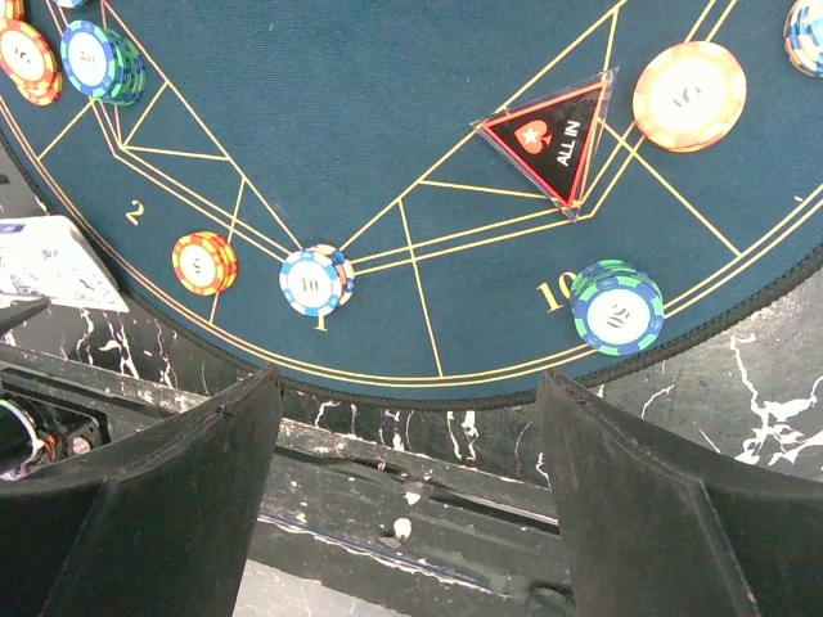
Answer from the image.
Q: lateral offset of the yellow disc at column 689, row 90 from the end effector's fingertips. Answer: Right by 11.4 centimetres
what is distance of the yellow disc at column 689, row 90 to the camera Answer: 20.2 centimetres
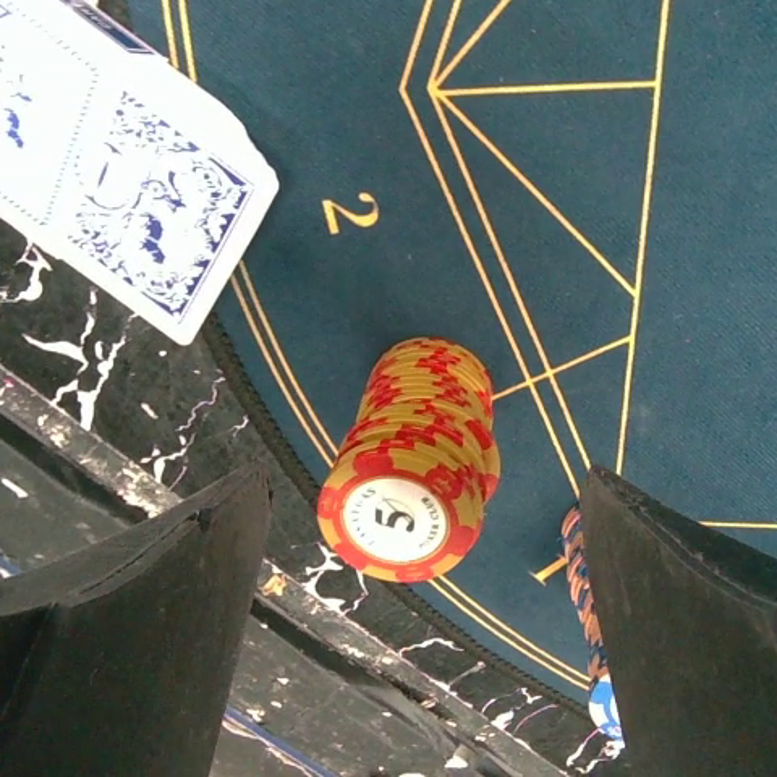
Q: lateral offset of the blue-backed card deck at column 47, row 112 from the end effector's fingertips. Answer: Left by 10.2 centimetres
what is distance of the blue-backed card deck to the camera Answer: 17.1 centimetres
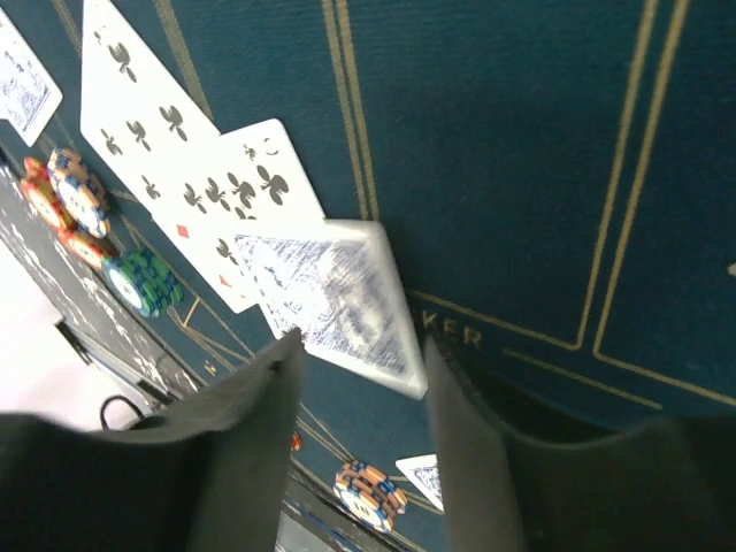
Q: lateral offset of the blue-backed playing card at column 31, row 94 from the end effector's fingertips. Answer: Left by 16.3 centimetres
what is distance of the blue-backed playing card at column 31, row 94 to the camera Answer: 21.8 centimetres
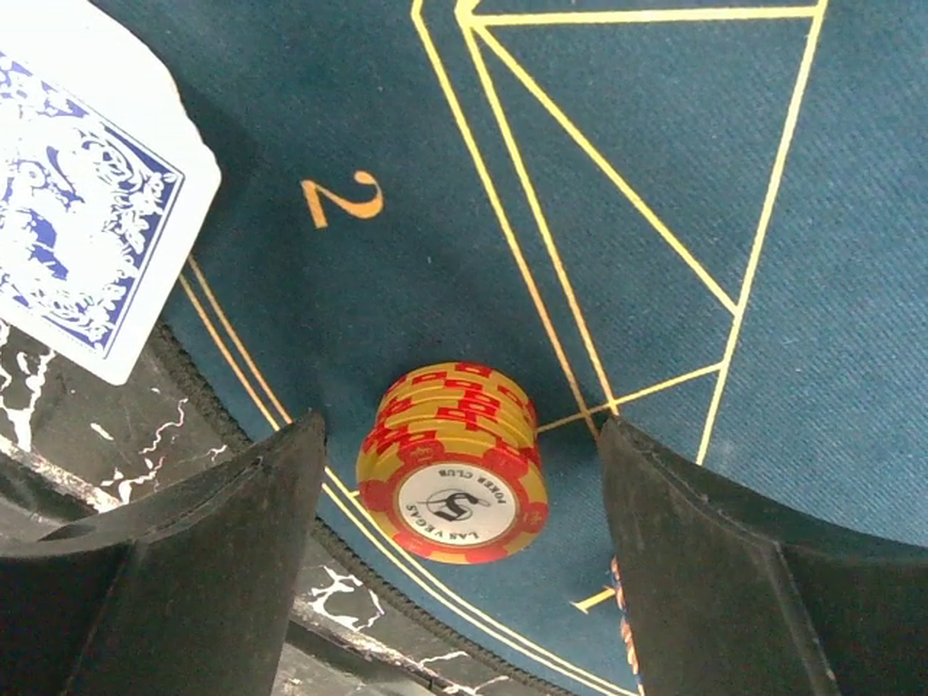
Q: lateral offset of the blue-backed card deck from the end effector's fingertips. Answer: Left by 6.0 centimetres
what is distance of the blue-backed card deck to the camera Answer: 9.7 centimetres
